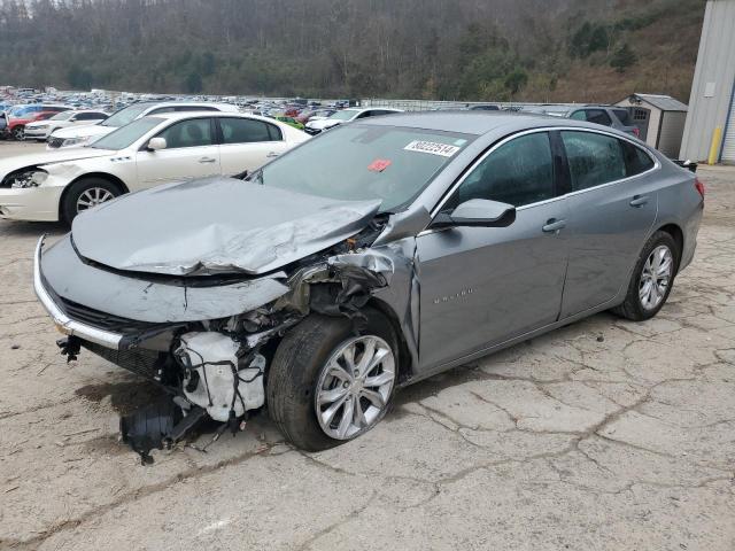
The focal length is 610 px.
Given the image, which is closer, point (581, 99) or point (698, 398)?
point (698, 398)

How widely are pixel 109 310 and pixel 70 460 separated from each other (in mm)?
778

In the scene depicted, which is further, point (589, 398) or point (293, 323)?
point (589, 398)

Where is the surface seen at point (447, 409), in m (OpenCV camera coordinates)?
(0.44, 0.74, 3.39)

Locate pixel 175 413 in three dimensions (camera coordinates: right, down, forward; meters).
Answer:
(-0.90, 0.65, 2.86)

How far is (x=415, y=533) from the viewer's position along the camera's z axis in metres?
2.41

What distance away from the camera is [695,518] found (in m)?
2.55

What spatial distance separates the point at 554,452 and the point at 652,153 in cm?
278

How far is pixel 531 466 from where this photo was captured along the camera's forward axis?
2885 mm

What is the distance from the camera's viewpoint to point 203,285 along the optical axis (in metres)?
2.63

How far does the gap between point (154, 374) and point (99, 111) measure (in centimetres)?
2435

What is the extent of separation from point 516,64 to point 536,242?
73892 millimetres

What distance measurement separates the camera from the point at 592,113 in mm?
15641

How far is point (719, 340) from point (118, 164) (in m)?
6.60

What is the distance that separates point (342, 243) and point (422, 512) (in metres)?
1.25

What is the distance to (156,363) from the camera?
2.76 metres

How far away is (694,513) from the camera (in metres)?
2.58

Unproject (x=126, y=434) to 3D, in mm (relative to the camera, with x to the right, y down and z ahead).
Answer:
(-1125, 743, 2855)

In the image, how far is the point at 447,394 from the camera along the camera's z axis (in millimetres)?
3562

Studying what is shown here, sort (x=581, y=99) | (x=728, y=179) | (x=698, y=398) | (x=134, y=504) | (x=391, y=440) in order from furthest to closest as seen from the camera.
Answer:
1. (x=581, y=99)
2. (x=728, y=179)
3. (x=698, y=398)
4. (x=391, y=440)
5. (x=134, y=504)

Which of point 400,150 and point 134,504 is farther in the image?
point 400,150

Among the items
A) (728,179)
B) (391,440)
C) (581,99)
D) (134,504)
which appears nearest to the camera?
(134,504)

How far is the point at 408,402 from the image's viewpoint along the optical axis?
3.46m
